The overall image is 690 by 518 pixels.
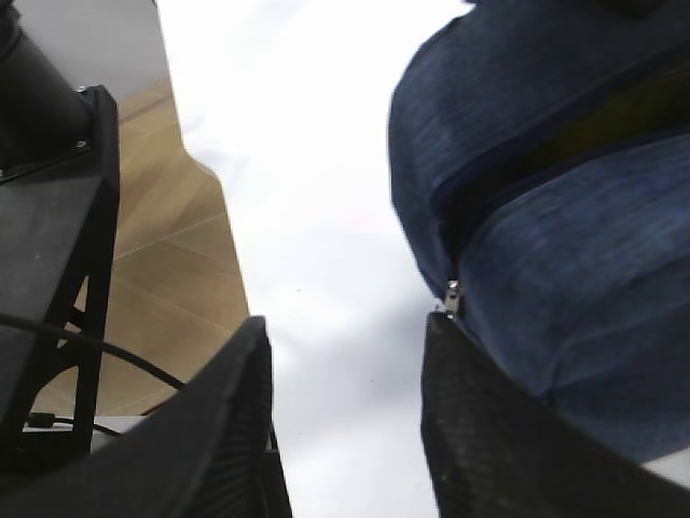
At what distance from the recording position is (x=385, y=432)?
1.022ft

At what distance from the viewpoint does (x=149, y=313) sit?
133.8 cm

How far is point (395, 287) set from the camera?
35.3cm

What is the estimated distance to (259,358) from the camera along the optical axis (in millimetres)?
104

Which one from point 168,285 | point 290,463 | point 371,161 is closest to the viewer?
point 290,463

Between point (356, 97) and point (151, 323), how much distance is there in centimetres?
106.2

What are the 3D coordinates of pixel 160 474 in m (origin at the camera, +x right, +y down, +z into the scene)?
(-0.022, 0.028, 0.063)

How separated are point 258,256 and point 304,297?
0.170ft

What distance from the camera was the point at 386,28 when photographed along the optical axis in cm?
47.1

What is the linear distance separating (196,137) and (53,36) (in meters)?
1.598

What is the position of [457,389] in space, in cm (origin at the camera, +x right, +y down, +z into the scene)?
(1.8, 2.5, 8.9)

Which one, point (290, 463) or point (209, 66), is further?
point (209, 66)

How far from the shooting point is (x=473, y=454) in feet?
0.261

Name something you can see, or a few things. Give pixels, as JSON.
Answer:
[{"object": "bag", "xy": [571, 270]}, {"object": "black stand", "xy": [54, 270]}]

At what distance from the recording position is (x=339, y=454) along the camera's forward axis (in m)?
0.312

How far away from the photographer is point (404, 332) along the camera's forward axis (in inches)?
13.25

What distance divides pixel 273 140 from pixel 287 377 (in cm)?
19.9
